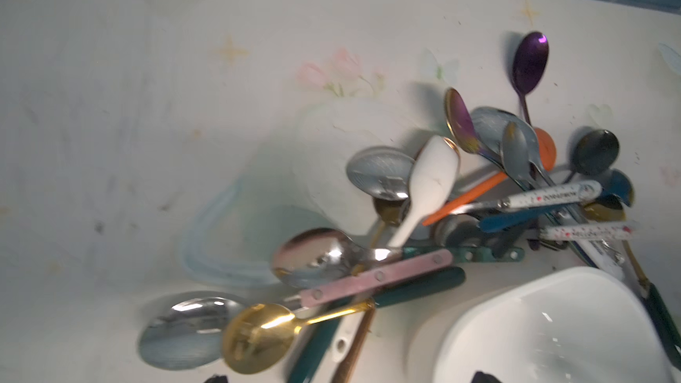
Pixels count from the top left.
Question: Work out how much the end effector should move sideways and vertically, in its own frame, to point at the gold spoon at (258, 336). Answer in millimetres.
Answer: Move 58 mm left and 43 mm down.

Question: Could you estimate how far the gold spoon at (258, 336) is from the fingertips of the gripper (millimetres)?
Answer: Estimated at 90 mm.

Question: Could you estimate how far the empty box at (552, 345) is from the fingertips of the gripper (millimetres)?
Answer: Estimated at 224 mm.

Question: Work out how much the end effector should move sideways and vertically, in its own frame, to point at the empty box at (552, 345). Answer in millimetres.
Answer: You'd move 174 mm right and 103 mm down.

